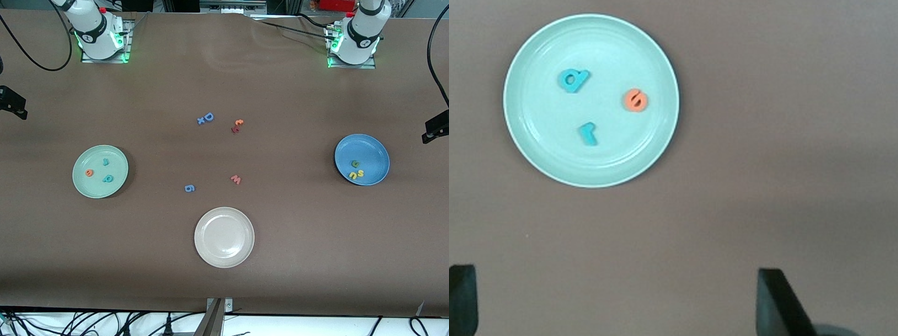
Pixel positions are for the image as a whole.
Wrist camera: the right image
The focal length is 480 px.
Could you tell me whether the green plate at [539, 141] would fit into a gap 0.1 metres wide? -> Nope.
